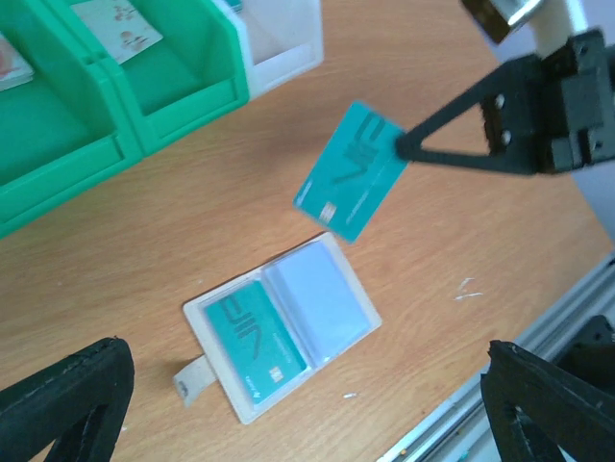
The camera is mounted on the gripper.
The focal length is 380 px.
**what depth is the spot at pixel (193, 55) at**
~361 millimeters

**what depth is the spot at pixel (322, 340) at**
~330 millimeters

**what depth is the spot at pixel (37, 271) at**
~266 millimeters

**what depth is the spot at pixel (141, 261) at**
~298 millimeters

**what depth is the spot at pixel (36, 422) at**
~63 millimeters

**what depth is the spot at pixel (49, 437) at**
~66 millimeters

